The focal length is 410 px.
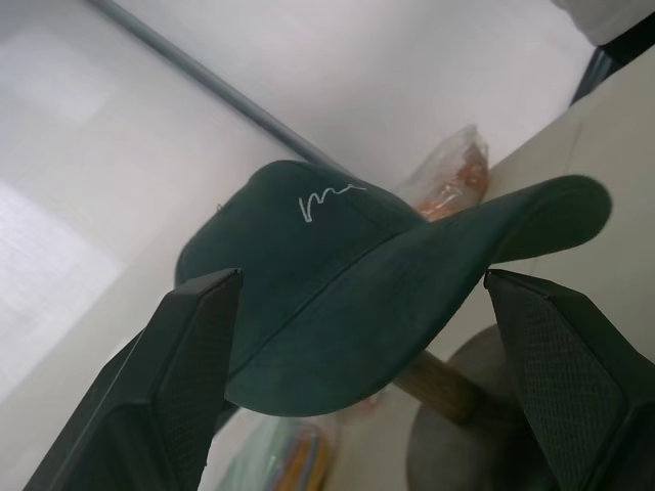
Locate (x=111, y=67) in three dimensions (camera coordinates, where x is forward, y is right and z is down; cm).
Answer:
(79.2, -43.1, -36.0)

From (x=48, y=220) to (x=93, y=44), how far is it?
0.365 meters

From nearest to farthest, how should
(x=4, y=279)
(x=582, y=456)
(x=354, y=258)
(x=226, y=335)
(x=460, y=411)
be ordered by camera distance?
(x=582, y=456) → (x=226, y=335) → (x=354, y=258) → (x=460, y=411) → (x=4, y=279)

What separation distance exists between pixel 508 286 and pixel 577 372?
1.14 inches

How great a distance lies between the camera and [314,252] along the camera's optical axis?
199 millimetres

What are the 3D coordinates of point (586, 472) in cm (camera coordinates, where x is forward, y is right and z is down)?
(6.6, 4.3, 3.8)

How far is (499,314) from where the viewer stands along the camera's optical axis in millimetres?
99

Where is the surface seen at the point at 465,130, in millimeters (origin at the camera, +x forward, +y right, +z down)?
(586, 200, -171)

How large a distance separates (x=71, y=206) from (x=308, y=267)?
27.98 inches

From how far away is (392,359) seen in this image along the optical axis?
113 mm

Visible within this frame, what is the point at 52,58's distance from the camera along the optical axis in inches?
30.01

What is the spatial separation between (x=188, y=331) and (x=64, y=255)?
30.80 inches

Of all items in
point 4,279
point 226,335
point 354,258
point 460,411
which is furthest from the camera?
point 4,279

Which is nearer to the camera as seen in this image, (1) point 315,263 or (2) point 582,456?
(2) point 582,456

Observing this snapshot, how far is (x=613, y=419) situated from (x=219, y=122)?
88.0cm

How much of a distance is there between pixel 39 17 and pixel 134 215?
1.399 feet

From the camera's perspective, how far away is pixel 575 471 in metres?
0.069

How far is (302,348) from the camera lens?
16.4 centimetres

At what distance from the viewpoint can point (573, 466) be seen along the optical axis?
0.069 metres

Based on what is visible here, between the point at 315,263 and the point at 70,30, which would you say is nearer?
the point at 315,263

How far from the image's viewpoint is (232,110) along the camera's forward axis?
2.816ft

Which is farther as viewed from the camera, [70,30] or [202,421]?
[70,30]

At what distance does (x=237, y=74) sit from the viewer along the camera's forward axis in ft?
2.832
